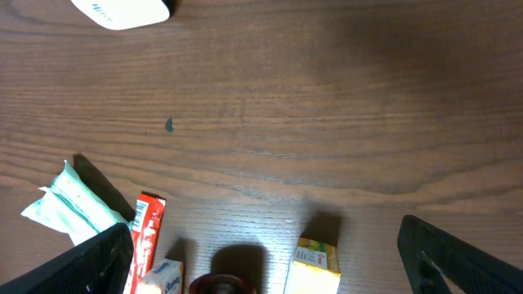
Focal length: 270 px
Operator: Which side of the image centre is crowded by the red snack packet near x=149, y=204, left or right?
A. right B. left
Robot: B
Operator: Suppose the gripper grabbed at its current spot and missed the package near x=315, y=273; from the camera's view, was the package to the right or left of the miss?
A. right B. left
Robot: A
Operator: Imagine looking back at the camera from the far side of the scene. Would the package be on your right or left compared to the red snack packet near x=149, y=204?
A. right B. left
Robot: B
